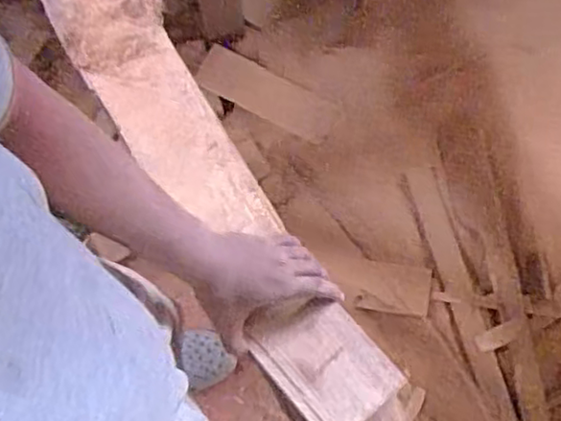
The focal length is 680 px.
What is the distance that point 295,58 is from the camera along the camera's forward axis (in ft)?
5.848

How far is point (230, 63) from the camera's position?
1.775 m

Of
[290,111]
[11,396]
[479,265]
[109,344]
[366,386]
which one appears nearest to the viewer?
[11,396]

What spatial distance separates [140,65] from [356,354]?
49.8 cm

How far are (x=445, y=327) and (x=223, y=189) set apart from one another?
84.1cm

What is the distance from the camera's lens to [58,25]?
0.983 meters

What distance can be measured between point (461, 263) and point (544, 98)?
497 mm

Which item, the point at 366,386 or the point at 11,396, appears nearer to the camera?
the point at 11,396

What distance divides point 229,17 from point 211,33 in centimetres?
6.5

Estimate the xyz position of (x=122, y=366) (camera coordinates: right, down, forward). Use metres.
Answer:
(-0.100, 0.100, 0.444)

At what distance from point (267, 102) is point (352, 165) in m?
0.272

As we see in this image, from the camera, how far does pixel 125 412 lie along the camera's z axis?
0.437m

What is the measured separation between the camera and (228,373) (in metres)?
1.561

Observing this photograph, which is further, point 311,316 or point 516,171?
point 516,171

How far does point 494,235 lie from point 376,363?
96.7 cm

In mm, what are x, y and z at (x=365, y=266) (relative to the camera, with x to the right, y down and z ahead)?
(204, 133, 1617)

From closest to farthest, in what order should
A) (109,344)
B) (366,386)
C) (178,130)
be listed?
(109,344) → (366,386) → (178,130)

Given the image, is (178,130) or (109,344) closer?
(109,344)

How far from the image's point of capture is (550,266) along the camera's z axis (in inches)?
61.32

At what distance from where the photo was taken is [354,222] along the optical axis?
65.55 inches

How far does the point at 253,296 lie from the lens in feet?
2.335

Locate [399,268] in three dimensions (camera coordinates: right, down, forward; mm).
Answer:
(284, 138, 1613)

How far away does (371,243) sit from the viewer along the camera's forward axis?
1.641 m
